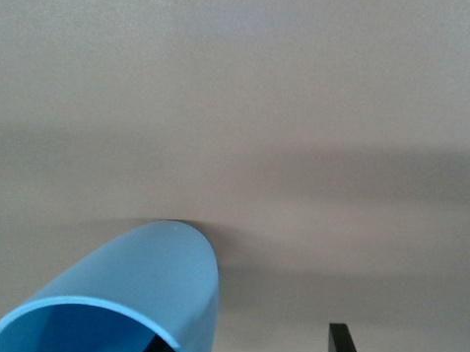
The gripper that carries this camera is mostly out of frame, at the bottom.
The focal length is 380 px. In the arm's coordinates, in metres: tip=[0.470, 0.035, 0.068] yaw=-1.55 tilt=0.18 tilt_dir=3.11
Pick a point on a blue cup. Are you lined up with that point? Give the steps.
Blue cup: at (148, 284)
Where the gripper would land: (265, 265)
Error right in the picture ~ -0.039 m
Error up in the picture ~ 0.035 m, after correcting for the viewing angle (in raw pixels, the point is below the landing spot)
Picture right, in the arm's axes = (cos(yaw), sin(yaw)) = (cos(-1.55), sin(-1.55)) = (0.021, -1.000)
Picture up, in the arm's axes = (-sin(yaw), cos(yaw)) = (1.000, 0.021)
Move = error right * picture right + error up * picture up = -0.039 * (0.021, -1.000) + 0.035 * (1.000, 0.021) = (0.034, 0.040) m
Target = tip + move = (0.470, 0.035) + (0.034, 0.040) = (0.504, 0.075) m
Length of the move = sqrt(0.034**2 + 0.040**2) = 0.052 m
Lined up (within 0.02 m)? 0.052 >= 0.02, so no
